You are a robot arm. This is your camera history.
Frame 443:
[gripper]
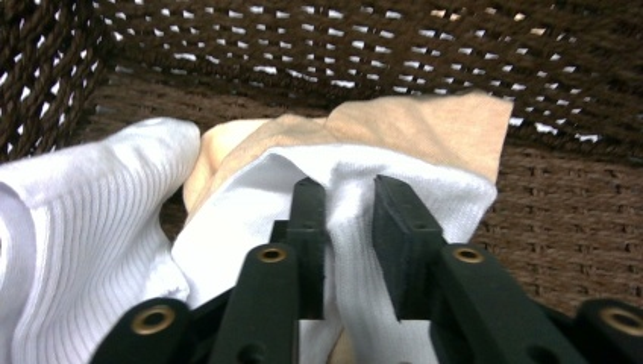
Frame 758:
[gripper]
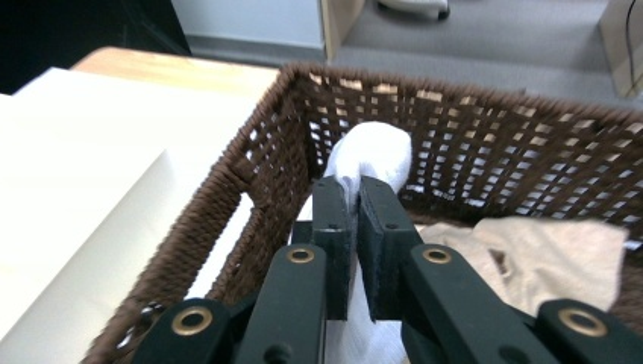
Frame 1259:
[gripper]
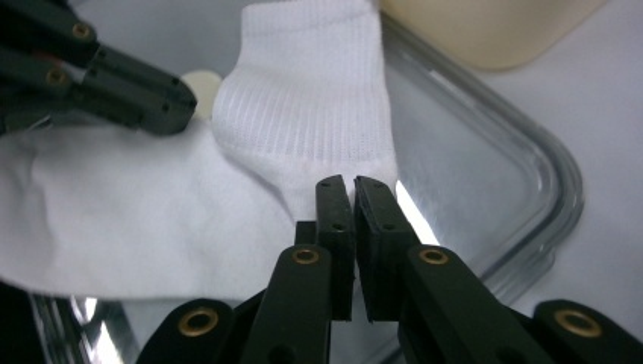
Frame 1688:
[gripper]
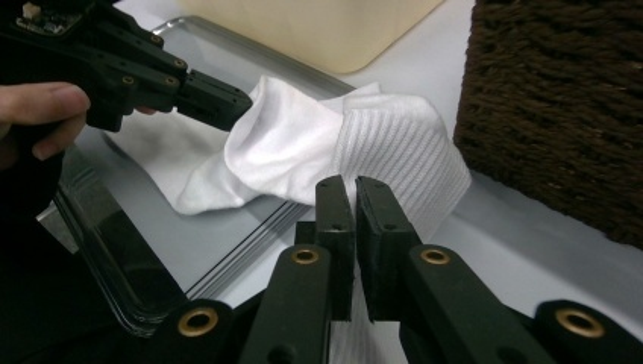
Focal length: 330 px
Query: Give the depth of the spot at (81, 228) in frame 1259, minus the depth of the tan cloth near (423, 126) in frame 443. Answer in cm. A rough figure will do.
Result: -3 cm.
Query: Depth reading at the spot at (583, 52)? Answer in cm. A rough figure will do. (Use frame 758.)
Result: 136 cm.
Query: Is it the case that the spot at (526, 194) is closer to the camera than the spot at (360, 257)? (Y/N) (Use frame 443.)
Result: N.
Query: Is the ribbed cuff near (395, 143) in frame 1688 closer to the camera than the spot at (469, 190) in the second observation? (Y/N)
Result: Y.
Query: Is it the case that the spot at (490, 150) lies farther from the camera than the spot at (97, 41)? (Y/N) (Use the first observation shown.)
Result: N.
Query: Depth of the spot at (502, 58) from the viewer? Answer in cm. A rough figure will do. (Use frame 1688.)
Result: 13 cm.
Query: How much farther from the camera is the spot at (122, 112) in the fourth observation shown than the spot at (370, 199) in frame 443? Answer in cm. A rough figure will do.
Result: 6 cm.
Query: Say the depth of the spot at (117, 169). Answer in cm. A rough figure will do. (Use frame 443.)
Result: 13 cm.
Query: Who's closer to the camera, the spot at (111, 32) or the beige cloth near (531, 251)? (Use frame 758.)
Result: The beige cloth near (531, 251).
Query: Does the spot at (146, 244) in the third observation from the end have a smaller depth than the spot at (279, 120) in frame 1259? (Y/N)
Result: N.
